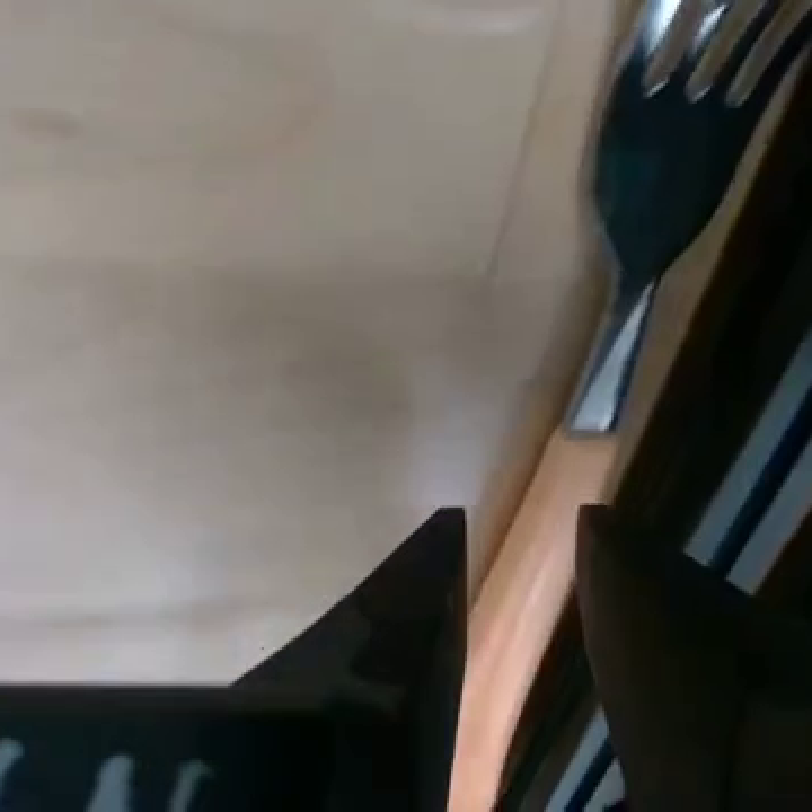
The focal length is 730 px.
> which way to nudge the arm for the fork seen at (625, 339), left or right
Right
> The fork seen at (625, 339): how far in front of the fingers, along the direction the hand points?
Roughly 0.9 cm
> Based on the hand-eye camera, up or down to aim at the fork seen at (625, 339)?
Up
